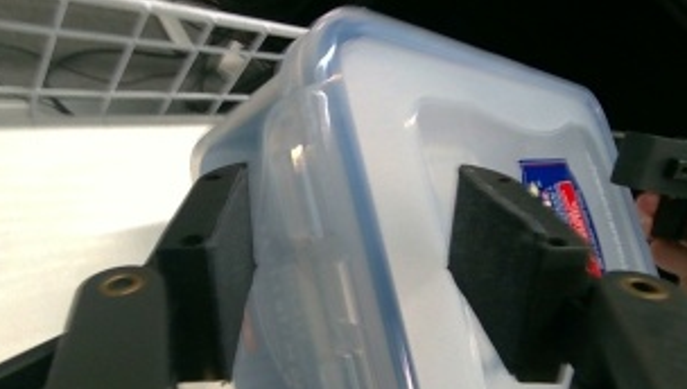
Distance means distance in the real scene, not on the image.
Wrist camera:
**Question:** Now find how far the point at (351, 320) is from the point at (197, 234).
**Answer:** 5.9 cm

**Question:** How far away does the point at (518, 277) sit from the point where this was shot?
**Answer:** 8.8 cm

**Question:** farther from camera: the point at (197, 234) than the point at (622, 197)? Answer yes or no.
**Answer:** no

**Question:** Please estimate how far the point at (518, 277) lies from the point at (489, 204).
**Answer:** 1.8 cm

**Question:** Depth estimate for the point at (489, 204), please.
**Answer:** 10.1 cm

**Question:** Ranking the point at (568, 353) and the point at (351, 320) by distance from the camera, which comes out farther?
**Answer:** the point at (351, 320)

